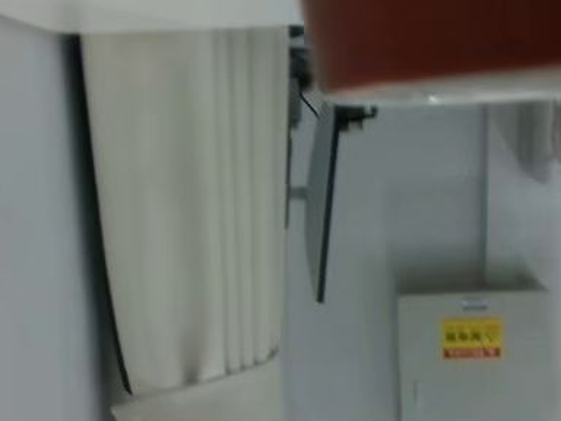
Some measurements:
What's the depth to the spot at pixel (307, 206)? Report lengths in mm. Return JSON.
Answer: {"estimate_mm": 1702}
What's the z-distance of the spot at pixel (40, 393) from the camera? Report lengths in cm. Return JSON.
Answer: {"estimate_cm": 64.1}
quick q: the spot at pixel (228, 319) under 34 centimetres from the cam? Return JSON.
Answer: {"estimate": false}
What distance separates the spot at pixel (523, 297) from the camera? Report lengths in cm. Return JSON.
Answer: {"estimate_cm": 270.4}
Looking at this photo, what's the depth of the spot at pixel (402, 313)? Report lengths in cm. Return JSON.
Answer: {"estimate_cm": 276.8}
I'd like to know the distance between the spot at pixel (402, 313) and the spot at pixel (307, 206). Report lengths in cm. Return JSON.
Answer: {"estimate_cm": 116.3}
